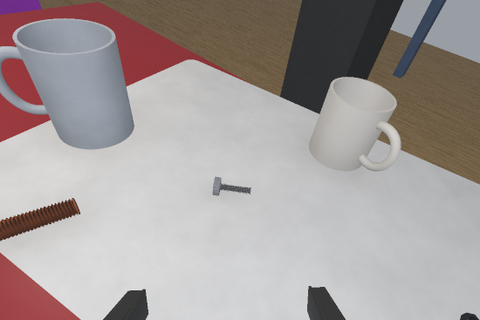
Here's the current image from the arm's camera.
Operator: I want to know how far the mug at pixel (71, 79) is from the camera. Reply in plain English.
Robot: 251 mm.
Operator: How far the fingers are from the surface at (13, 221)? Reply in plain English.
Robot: It measures 192 mm.
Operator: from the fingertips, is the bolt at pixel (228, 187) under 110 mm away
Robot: No
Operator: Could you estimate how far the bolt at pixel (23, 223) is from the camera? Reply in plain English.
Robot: 220 mm, roughly.
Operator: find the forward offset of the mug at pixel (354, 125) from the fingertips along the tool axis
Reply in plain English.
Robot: The mug at pixel (354, 125): 182 mm.
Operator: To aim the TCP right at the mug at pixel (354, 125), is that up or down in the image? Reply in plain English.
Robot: Direction: up.
